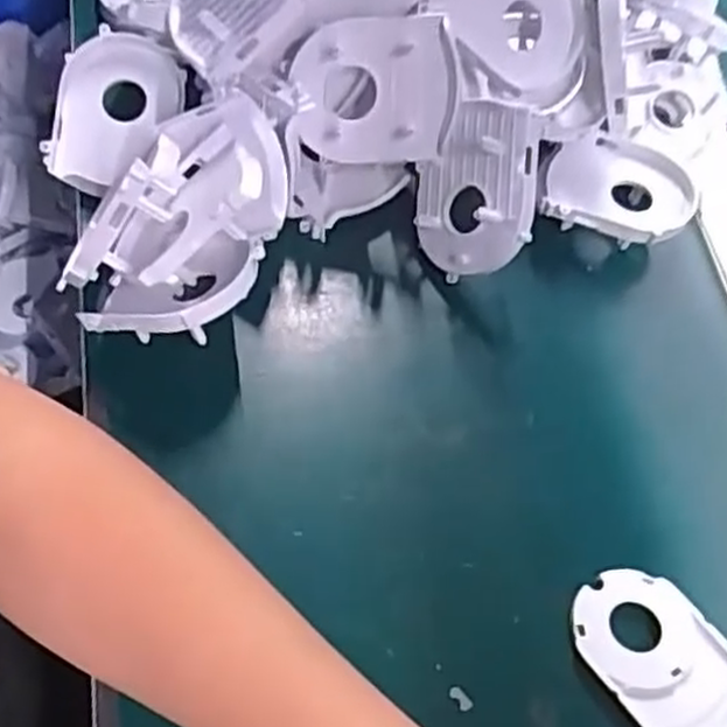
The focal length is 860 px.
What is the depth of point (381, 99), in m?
0.410
